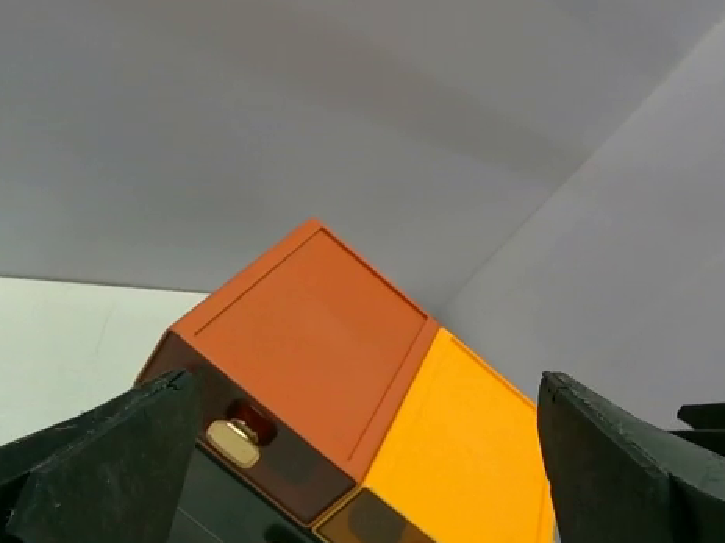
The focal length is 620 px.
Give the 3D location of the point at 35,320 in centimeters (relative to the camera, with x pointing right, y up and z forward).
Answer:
(-33.1, -5.0, 62.9)

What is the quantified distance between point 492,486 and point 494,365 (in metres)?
0.561

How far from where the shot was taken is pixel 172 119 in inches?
23.28

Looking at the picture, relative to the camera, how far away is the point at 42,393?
0.576 meters

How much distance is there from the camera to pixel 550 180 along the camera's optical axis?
94.6 centimetres

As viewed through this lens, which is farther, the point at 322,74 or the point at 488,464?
the point at 322,74

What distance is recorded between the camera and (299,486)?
1.377ft

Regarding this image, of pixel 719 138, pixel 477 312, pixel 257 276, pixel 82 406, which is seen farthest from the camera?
pixel 477 312

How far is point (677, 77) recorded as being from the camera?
860 mm

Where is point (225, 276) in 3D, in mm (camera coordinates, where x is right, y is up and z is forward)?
(-173, -8, 787)

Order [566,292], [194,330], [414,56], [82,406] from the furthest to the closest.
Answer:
[566,292], [414,56], [82,406], [194,330]

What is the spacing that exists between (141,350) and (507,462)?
0.410m

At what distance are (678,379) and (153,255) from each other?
69.9 centimetres

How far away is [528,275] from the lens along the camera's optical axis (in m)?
0.998

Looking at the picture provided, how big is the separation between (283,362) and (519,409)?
0.258 meters

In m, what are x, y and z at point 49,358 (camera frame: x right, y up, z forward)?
(-0.308, -0.086, 0.607)

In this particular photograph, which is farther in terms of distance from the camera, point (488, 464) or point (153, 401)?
point (488, 464)

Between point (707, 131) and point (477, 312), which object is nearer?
point (707, 131)

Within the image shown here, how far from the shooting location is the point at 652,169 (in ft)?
2.864

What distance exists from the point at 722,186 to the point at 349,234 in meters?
0.502

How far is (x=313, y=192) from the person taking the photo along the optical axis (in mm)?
744

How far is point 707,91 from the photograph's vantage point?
829 mm

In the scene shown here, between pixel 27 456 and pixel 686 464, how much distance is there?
0.317 ft
